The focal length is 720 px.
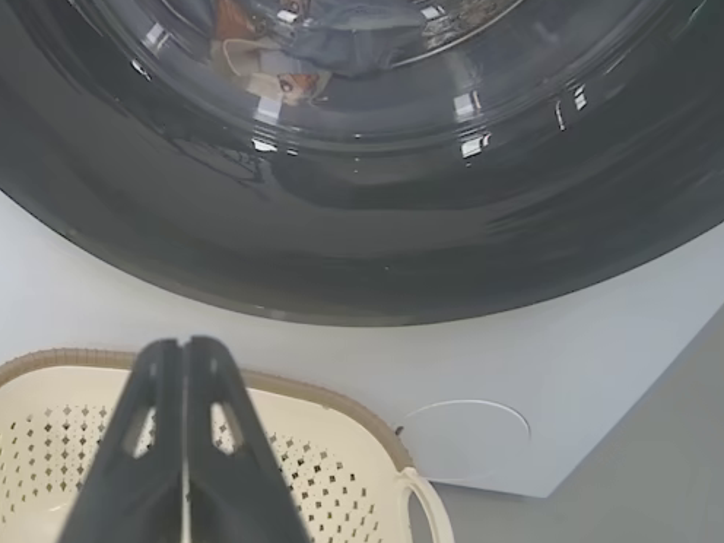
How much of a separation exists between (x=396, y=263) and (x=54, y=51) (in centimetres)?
18.9

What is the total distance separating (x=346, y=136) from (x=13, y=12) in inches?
6.96

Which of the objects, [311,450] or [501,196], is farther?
[311,450]

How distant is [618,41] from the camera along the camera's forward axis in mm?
346

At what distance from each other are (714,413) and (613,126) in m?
0.502

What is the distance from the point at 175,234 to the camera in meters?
0.347

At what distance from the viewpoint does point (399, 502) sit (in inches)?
17.55

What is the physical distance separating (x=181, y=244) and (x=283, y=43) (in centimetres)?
12.7

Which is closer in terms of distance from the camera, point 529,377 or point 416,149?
point 416,149

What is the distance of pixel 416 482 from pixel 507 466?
0.155m

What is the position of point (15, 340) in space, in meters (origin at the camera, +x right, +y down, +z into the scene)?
(-0.221, 0.046, 0.429)

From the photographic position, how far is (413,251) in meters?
0.358

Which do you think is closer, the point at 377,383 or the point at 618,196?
the point at 618,196

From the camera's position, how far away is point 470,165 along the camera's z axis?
1.194ft

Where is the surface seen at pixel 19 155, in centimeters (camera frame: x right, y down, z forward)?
(-15.8, -5.4, 30.8)

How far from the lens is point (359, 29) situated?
392 millimetres

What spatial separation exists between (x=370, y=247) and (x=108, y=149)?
0.443 ft

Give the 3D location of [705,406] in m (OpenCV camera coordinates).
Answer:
(0.318, 0.126, 0.757)

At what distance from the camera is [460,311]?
1.247 ft

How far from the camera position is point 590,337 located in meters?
0.479

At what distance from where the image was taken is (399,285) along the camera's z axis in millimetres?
363
